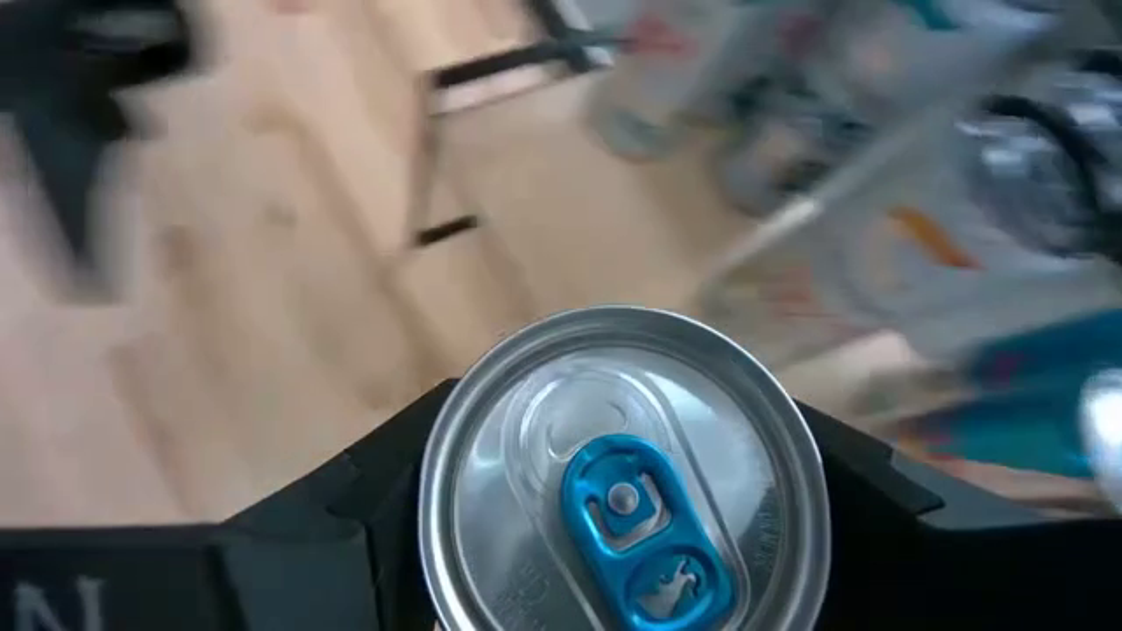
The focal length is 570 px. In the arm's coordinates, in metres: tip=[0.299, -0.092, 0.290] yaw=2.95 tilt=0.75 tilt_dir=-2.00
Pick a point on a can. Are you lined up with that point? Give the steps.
Can: at (624, 472)
Going straight down, the gripper lands at: (612, 406)
Offset right in the image ≈ -0.009 m (as if seen from straight overhead; perspective puts the point's pixel right of the landing spot)
Offset up in the image ≈ -0.015 m
Image right, in the arm's axes = (cos(yaw), sin(yaw)) = (cos(2.95), sin(2.95)) = (-0.982, 0.190)
Image up, in the arm's axes = (-sin(yaw), cos(yaw)) = (-0.190, -0.982)
Move = offset right · image right + offset up · image up = -0.009 · (-0.982, 0.190) + (-0.015) · (-0.190, -0.982) = (0.012, 0.013) m
Goal = tip + move = (0.299, -0.092) + (0.012, 0.013) = (0.311, -0.079) m
Distance to move = √(0.012² + 0.013²) = 0.018 m
Lined up (within 0.02 m)? 0.018 < 0.02, so yes
